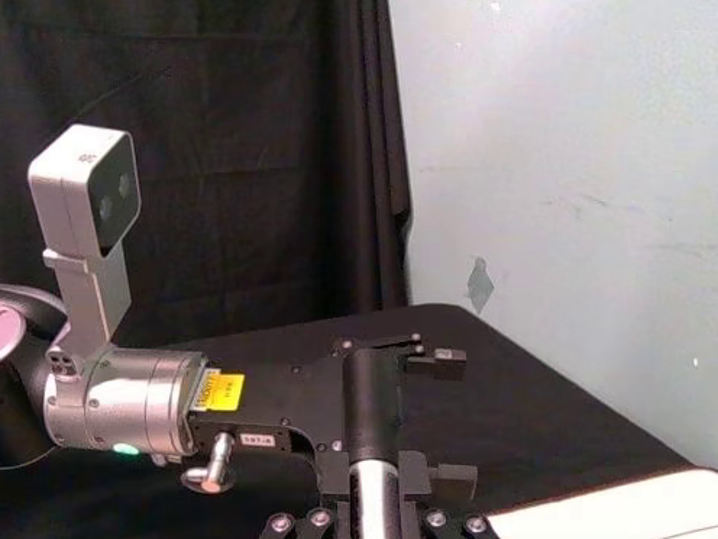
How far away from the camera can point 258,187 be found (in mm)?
936

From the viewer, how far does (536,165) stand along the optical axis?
0.613m

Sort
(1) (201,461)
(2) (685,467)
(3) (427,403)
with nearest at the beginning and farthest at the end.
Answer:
(1) (201,461) → (2) (685,467) → (3) (427,403)

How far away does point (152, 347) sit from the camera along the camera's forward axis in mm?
911

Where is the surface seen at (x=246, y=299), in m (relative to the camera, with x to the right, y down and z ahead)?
(-0.191, 0.051, 0.967)

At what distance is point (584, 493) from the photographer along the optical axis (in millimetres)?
414

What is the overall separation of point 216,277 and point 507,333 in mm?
479

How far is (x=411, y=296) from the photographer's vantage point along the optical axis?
1.028 m

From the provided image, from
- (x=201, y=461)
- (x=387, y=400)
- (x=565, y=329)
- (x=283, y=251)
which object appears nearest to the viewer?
(x=387, y=400)

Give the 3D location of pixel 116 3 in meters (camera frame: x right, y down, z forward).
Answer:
(-0.338, -0.370, 0.793)

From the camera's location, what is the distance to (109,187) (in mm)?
234

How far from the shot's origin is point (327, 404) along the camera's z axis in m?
0.302

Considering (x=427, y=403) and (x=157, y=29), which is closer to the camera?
(x=427, y=403)

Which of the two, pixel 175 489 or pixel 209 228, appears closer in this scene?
pixel 175 489

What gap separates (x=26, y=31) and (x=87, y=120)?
0.130 metres

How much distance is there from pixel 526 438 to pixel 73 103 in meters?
0.730

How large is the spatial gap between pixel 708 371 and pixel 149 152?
2.487 feet

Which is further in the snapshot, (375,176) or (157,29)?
(375,176)

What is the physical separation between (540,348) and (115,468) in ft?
1.502

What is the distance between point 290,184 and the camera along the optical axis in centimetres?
96.0

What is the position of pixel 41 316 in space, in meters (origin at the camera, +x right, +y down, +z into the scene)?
(-0.188, 0.028, 0.330)

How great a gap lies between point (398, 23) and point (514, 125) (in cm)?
37.0

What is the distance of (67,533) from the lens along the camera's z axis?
40.9 cm
